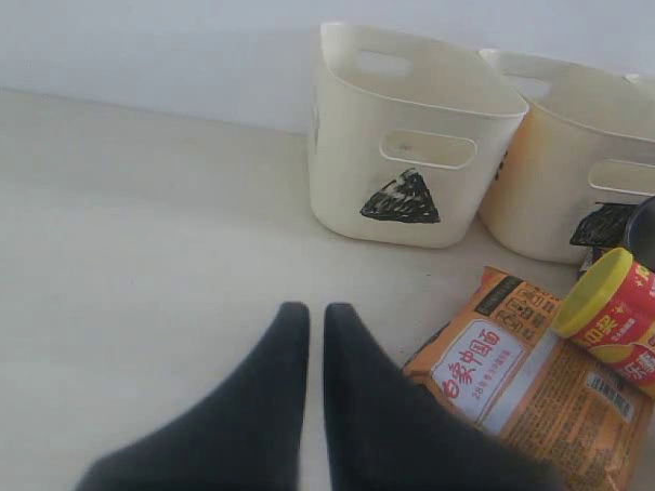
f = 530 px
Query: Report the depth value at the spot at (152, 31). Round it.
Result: The distance between the lens and the spot at (152, 31) is 23 in.
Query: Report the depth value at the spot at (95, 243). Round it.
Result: The distance between the lens and the spot at (95, 243) is 17 in.
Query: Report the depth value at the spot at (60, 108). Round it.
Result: The distance between the lens and the spot at (60, 108) is 24 in.
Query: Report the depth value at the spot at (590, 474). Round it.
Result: The distance between the lens and the spot at (590, 474) is 12 in.
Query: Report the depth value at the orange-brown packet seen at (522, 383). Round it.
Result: The distance between the lens and the orange-brown packet seen at (522, 383) is 13 in.
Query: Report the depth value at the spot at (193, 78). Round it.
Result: The distance between the lens and the spot at (193, 78) is 25 in.
